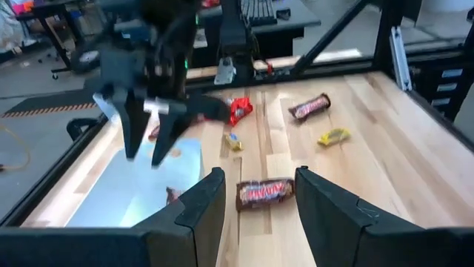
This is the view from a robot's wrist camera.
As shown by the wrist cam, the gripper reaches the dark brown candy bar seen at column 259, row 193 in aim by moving down.
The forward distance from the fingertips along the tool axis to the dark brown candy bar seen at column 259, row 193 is 0.193 m.
